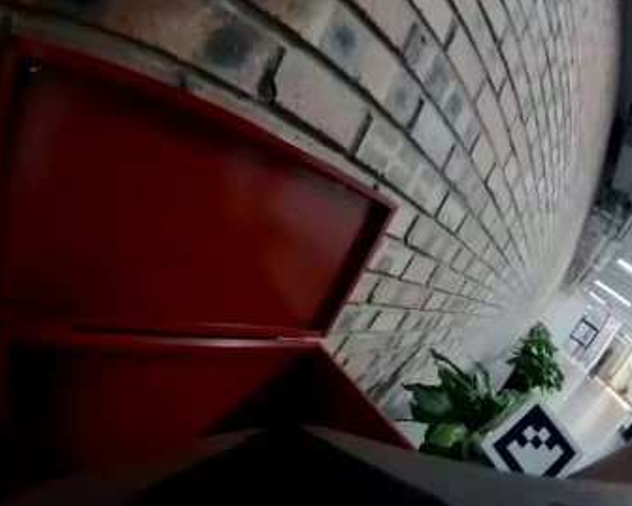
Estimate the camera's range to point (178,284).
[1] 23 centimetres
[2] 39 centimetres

[1]

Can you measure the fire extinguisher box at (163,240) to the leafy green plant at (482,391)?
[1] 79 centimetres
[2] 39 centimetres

[1]

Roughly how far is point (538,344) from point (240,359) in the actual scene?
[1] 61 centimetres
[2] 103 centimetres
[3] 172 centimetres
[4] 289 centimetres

[4]

